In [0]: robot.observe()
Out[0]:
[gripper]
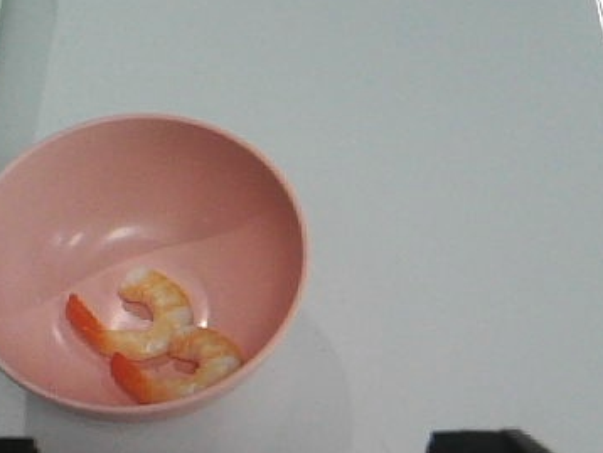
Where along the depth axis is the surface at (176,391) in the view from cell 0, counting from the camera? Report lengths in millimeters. 328
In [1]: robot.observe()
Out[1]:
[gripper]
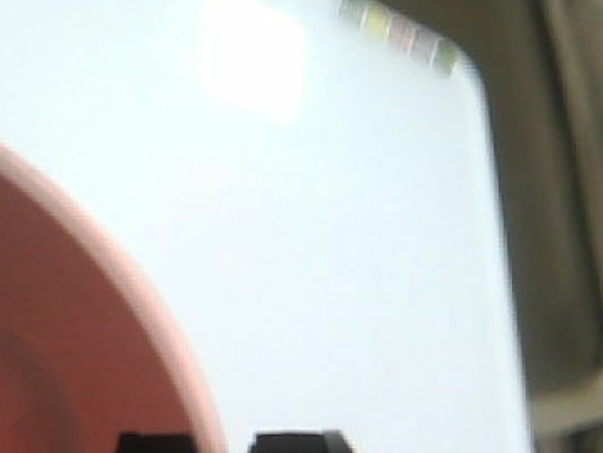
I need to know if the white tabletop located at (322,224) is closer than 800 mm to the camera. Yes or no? Yes
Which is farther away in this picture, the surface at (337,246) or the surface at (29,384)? surface at (337,246)
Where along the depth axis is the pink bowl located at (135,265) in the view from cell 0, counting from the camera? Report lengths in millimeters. 364
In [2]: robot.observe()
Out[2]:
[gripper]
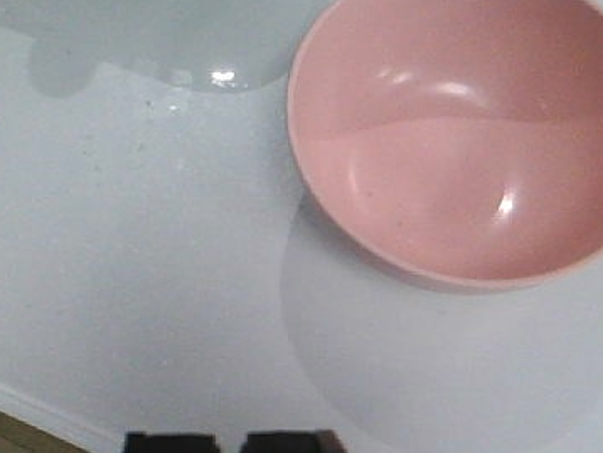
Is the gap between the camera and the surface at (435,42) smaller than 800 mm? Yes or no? Yes
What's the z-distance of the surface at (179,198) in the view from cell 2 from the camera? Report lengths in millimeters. 351
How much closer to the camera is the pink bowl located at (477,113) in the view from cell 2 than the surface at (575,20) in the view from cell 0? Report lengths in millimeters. 116
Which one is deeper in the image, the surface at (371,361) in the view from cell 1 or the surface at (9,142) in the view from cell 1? surface at (371,361) in the view from cell 1
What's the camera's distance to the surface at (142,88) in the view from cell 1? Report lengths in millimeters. 536
